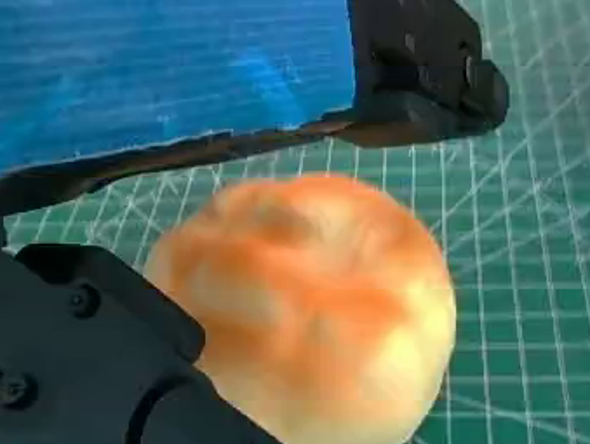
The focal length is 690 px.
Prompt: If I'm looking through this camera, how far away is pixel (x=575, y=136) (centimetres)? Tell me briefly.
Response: Pixel (x=575, y=136) appears at a camera distance of 21.3 cm.

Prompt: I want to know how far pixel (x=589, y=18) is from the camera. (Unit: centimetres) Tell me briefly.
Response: Pixel (x=589, y=18) lies at roughly 25.2 cm from the camera.

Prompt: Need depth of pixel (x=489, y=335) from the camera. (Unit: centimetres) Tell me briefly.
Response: The distance between the lens and pixel (x=489, y=335) is 17.2 cm.

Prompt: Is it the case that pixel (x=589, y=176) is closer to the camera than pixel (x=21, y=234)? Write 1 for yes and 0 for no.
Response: 1

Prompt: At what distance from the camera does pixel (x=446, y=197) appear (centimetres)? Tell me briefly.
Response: Along the camera's viewing axis, pixel (x=446, y=197) is 20.6 cm out.

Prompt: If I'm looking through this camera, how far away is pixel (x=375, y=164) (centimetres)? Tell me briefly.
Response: The distance between the lens and pixel (x=375, y=164) is 22.2 cm.

